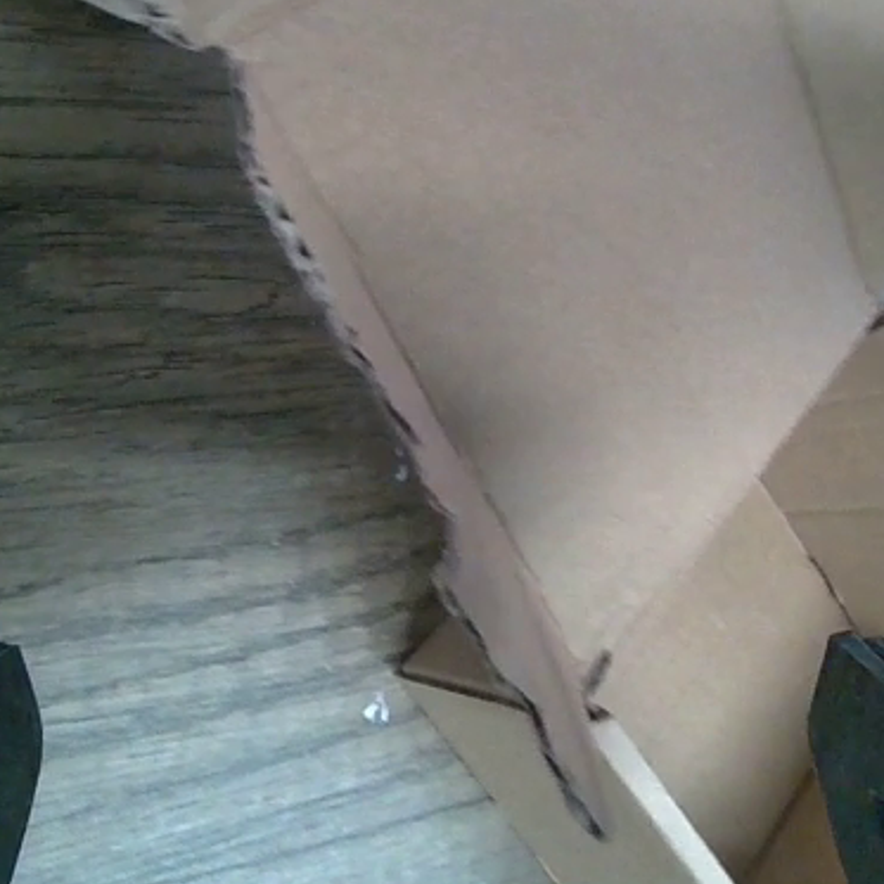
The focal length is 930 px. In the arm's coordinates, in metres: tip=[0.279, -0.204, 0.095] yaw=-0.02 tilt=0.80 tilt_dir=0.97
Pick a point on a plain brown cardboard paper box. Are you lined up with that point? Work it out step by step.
Plain brown cardboard paper box: at (624, 72)
Spot straight below the gripper: (195, 638)
Error right in the picture ≈ 0.038 m
Error up in the picture ≈ 0.083 m
Picture right, in the arm's axes = (cos(yaw), sin(yaw)) = (cos(-0.02), sin(-0.02)) = (1.000, -0.020)
Picture up, in the arm's axes = (-sin(yaw), cos(yaw)) = (0.020, 1.000)
Move = error right × picture right + error up × picture up = 0.038 × (1.000, -0.020) + 0.083 × (0.020, 1.000) = (0.040, 0.082) m
New position = tip + move = (0.279, -0.204) + (0.040, 0.082) = (0.319, -0.122) m
Length of the move = √(0.040² + 0.082²) = 0.091 m
Lined up (within 0.02 m)? 0.091 ≥ 0.02, so no
